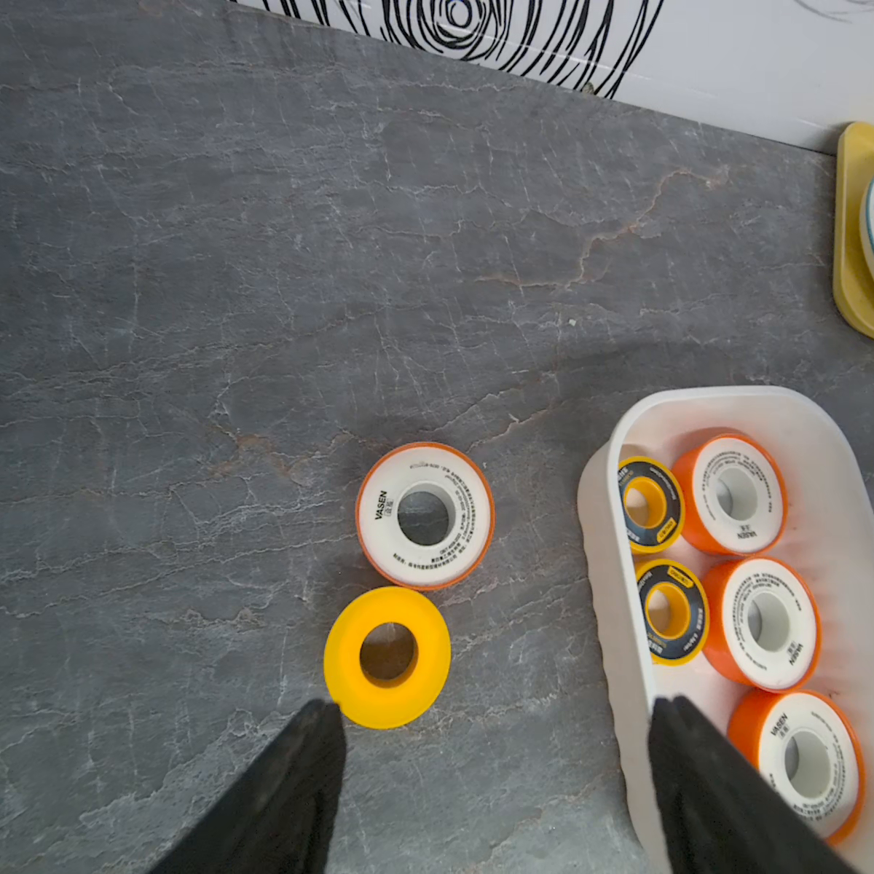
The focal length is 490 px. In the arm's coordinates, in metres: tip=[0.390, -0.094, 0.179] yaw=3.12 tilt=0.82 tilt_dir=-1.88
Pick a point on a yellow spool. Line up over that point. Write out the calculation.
Yellow spool: at (387, 658)
Where the gripper would land: (400, 650)
Gap right in the picture ≈ -0.007 m
Gap up in the picture ≈ -0.003 m
Picture right, in the arm's axes = (cos(yaw), sin(yaw)) = (cos(3.12), sin(3.12)) = (-1.000, 0.022)
Picture up, in the arm's axes = (-sin(yaw), cos(yaw)) = (-0.022, -1.000)
Move = gap right · picture right + gap up · picture up = -0.007 · (-1.000, 0.022) + (-0.003) · (-0.022, -1.000) = (0.007, 0.003) m
Goal = tip + move = (0.390, -0.094) + (0.007, 0.003) = (0.397, -0.091) m
Distance to move = √(0.007² + 0.003²) = 0.008 m
Lined up already (within 0.02 m)? 0.008 < 0.02, so yes
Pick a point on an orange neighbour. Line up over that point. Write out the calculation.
Orange neighbour: at (426, 515)
Where the gripper would land: (400, 650)
Gap right in the picture ≈ 0.012 m
Gap up in the picture ≈ 0.066 m
Picture right, in the arm's axes = (cos(yaw), sin(yaw)) = (cos(3.12), sin(3.12)) = (-1.000, 0.022)
Picture up, in the arm's axes = (-sin(yaw), cos(yaw)) = (-0.022, -1.000)
Move = gap right · picture right + gap up · picture up = 0.012 · (-1.000, 0.022) + 0.066 · (-0.022, -1.000) = (-0.013, -0.066) m
Goal = tip + move = (0.390, -0.094) + (-0.013, -0.066) = (0.377, -0.160) m
Distance to move = √((-0.013)² + (-0.066)²) = 0.067 m
Lined up already (within 0.02 m)? 0.067 ≥ 0.02, so no
